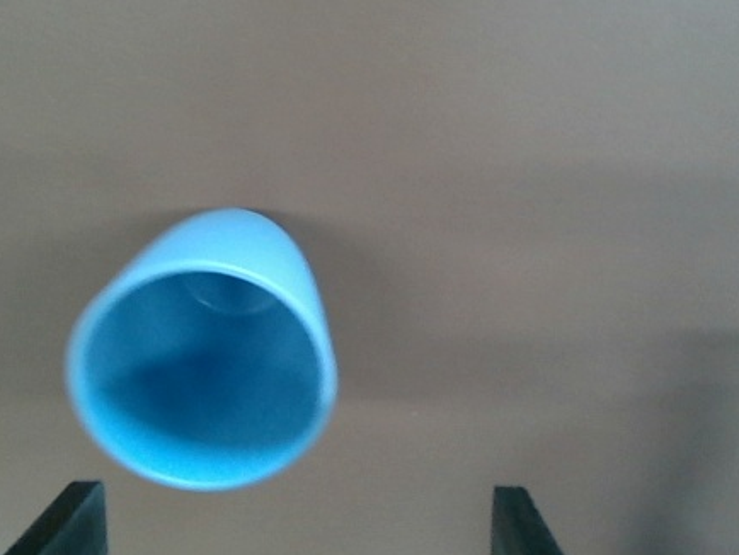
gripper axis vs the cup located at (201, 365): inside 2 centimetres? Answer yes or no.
No

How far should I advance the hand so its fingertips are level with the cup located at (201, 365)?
I'd say 10.5 centimetres.

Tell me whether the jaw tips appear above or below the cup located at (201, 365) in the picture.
The jaw tips appear below the cup located at (201, 365) in the picture.

